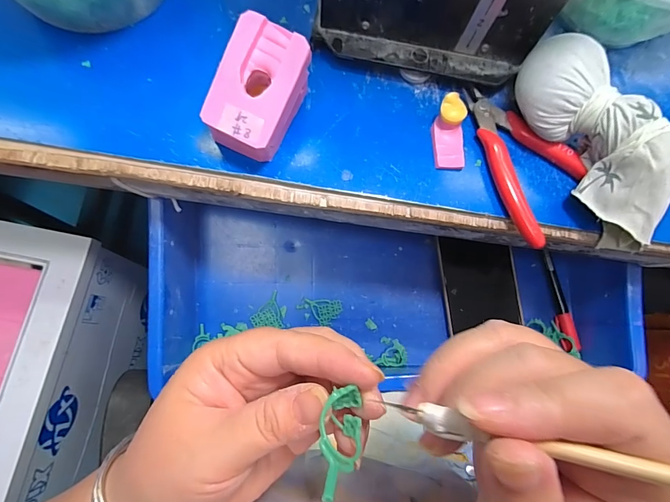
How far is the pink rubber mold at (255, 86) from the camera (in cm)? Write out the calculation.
Edge pixels: (284, 28), (232, 150)
Actual size ≈ 8.6 cm
Size in the image = √((284 − 232)² + (150 − 28)²) = 133 px
Focal length ≈ 360 px
Distance = focal length × actual size ÷ size in the image = 360 × 8.6 ÷ 133 = 23.3 cm
